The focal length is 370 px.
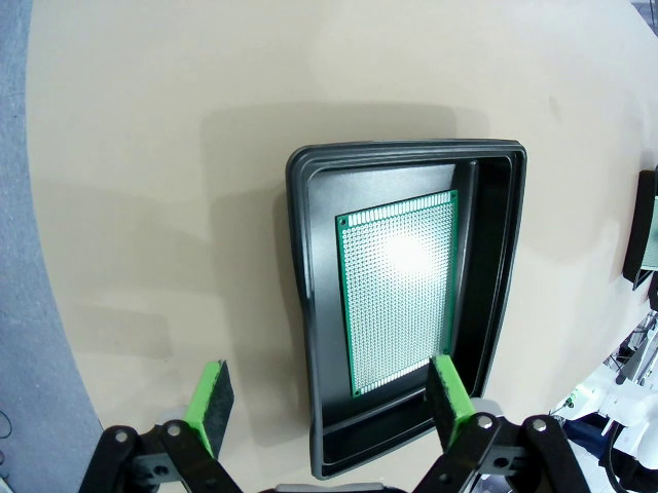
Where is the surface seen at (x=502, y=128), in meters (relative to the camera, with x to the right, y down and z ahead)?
(0.113, -0.080, 0.215)

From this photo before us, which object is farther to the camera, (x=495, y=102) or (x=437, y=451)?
(x=437, y=451)

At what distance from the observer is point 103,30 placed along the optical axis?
105 millimetres

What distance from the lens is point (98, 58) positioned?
0.354 ft

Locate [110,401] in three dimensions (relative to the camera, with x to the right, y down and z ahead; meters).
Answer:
(-0.108, 0.074, 0.152)

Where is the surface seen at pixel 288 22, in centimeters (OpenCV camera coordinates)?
(-1.7, -9.8, 13.7)

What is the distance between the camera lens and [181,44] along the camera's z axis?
0.121 m

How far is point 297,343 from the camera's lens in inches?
7.60

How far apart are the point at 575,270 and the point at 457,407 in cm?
32.1

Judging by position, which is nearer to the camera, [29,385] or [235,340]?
[235,340]

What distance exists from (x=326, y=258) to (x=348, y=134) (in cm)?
6.1

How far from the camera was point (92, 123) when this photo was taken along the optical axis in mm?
116

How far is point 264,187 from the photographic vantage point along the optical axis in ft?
0.516

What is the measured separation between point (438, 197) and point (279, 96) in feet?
0.348

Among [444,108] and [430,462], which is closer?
[444,108]

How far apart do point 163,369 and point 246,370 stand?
0.140 feet

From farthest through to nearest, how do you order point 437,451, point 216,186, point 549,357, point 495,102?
point 549,357 → point 437,451 → point 495,102 → point 216,186

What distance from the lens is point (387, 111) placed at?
0.173 m

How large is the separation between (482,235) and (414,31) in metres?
0.126

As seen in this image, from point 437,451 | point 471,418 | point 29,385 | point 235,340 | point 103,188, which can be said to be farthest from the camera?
point 29,385

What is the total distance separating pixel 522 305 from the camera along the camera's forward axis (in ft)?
0.963

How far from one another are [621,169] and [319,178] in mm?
399

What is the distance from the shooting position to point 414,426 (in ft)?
0.741
